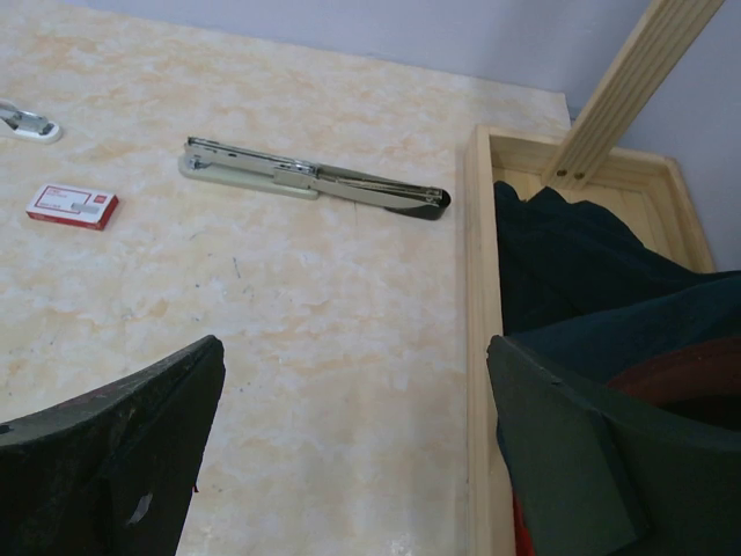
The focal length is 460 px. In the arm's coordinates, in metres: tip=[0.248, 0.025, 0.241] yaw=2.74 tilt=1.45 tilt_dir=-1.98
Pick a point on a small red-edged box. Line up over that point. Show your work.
Small red-edged box: pixel (60, 203)
Where the gripper would land: (325, 474)
Error right in the image ~ -0.264 m
Error up in the image ~ 0.231 m
Image right, in the arm's axes = (cos(yaw), sin(yaw)) = (cos(2.74), sin(2.74)) = (-0.920, 0.391)
Image up, in the arm's axes = (-sin(yaw), cos(yaw)) = (-0.391, -0.920)
Move = error right * image right + error up * image up = -0.264 * (-0.920, 0.391) + 0.231 * (-0.391, -0.920) = (0.153, -0.316) m
Target = tip + move = (0.248, 0.025) + (0.153, -0.316) = (0.401, -0.291) m
Distance to move = sqrt(0.153**2 + (-0.316)**2) = 0.351 m
Lined up to begin with (within 0.02 m)? 0.351 >= 0.02, so no
